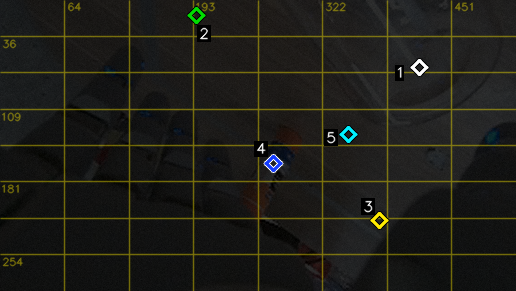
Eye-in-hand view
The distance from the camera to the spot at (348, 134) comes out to 344 millimeters.
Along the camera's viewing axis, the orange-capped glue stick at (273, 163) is 384 millimeters out.
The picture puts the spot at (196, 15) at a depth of 328 millimeters.
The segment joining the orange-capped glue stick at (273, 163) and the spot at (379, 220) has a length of 156 millimeters.
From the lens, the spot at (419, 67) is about 162 millimeters away.
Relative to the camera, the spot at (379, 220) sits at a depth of 462 millimeters.
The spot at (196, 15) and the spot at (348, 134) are 157 millimeters apart.
